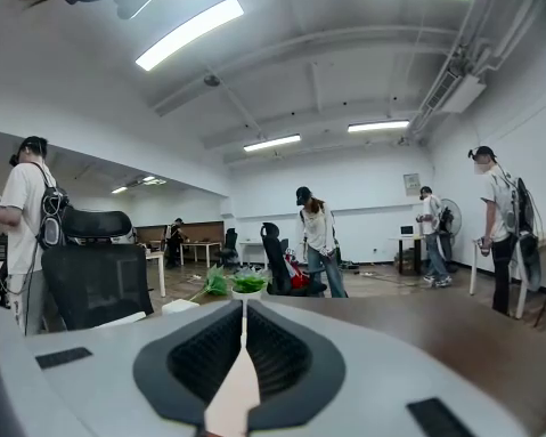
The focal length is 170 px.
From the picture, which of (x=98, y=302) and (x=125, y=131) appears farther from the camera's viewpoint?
(x=125, y=131)

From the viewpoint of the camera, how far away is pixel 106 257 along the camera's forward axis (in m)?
0.56

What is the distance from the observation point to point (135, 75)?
1693 mm

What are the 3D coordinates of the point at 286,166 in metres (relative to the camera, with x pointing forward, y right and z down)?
(4.712, 0.401, -1.454)

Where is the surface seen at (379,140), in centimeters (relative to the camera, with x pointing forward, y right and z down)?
(383.0, 267.2, -187.8)

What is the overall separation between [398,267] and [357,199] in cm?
186.9

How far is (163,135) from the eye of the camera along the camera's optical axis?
9.000 feet

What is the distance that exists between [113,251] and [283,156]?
4.54 metres

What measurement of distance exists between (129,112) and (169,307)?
3256 mm

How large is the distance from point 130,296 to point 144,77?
318.6 centimetres

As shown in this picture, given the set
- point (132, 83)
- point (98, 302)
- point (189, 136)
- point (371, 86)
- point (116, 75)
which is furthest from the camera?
point (189, 136)

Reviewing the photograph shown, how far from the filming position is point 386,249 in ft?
13.20

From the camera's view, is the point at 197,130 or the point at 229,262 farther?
the point at 229,262

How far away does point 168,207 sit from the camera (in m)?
5.84

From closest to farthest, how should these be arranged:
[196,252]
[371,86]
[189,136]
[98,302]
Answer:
[98,302], [371,86], [189,136], [196,252]

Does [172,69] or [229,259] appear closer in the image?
[172,69]

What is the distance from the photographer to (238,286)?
1.823 feet

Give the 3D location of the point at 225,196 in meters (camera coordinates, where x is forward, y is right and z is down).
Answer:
(4.959, -1.416, -0.650)

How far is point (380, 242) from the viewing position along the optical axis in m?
4.08

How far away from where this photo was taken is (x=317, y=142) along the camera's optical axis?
4117mm

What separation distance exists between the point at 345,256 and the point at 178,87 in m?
5.14

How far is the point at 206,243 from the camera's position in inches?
195.97

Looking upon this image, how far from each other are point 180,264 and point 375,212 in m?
5.96
